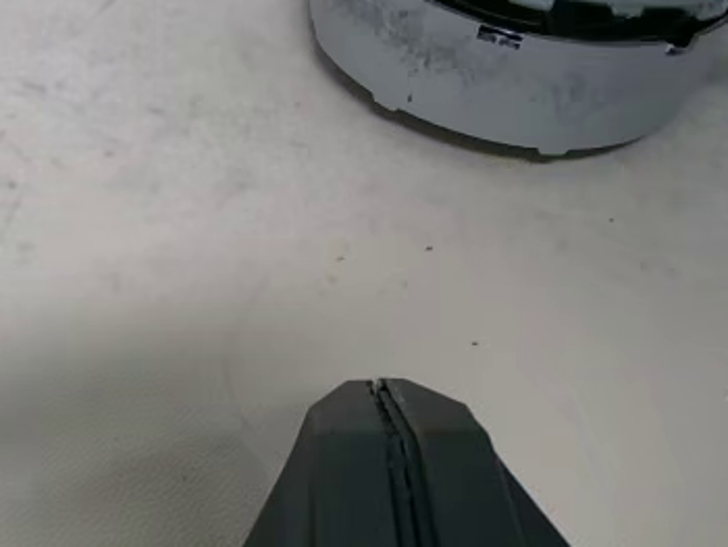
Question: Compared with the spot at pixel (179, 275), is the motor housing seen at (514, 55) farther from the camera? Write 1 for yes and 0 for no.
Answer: 1

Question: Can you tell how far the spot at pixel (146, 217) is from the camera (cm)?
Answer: 14.0 cm

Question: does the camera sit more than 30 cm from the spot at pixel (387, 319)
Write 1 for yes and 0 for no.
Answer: 0

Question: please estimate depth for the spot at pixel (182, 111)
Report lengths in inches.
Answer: 6.3 in

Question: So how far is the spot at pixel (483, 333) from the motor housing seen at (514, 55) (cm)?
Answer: 5.3 cm

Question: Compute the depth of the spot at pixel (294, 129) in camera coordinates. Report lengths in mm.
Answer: 162 mm

